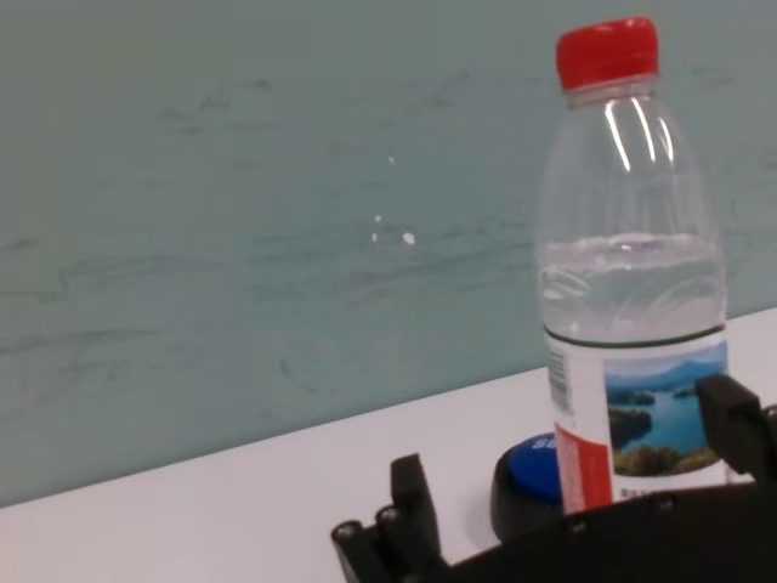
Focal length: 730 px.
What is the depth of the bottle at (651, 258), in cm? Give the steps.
Physical size ≈ 6.1 cm
Edge pixels: (538, 272), (721, 250)
Size in the image = √((721 − 538)² + (272 − 250)²) = 184 px
Distance = focal length × physical size / size in the image = 730 × 6.1 / 184 = 24.2 cm
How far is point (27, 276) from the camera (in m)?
0.45
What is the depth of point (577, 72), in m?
0.24
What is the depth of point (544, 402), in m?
0.53
